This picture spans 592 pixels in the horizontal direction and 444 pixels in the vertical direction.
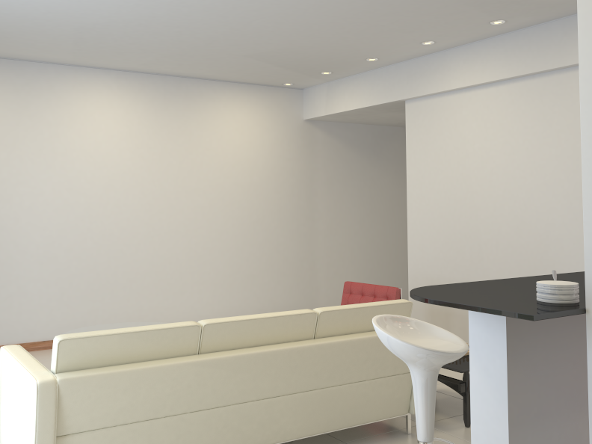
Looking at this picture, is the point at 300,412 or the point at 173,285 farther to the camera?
the point at 173,285

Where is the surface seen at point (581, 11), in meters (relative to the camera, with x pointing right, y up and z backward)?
(0.96, 0.71, -2.23)

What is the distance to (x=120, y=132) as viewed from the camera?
7.69m

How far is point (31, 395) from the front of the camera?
321cm

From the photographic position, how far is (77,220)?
24.4 feet

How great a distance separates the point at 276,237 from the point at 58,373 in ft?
18.9

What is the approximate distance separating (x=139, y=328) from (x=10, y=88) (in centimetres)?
465

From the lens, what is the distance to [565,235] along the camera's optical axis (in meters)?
5.99

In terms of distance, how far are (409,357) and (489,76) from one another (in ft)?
13.9

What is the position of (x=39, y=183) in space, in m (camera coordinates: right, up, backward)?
(-2.84, 0.42, -7.19)

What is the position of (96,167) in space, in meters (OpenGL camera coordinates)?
(-2.31, 0.63, -7.54)

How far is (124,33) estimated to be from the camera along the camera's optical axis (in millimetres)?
6043

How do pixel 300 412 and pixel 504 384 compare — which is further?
pixel 300 412

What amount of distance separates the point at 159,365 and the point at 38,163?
14.8ft

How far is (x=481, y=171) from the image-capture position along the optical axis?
6.73 meters

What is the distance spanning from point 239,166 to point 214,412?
520cm

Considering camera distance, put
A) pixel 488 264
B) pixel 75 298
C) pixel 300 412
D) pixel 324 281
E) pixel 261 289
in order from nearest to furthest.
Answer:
pixel 300 412 → pixel 488 264 → pixel 75 298 → pixel 261 289 → pixel 324 281

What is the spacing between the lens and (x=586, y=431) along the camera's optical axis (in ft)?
9.86

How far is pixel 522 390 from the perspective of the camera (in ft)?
9.09

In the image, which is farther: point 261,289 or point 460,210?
point 261,289

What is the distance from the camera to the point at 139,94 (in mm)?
7810

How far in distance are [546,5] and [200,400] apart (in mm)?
4182

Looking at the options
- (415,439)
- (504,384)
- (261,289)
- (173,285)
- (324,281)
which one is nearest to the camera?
(504,384)
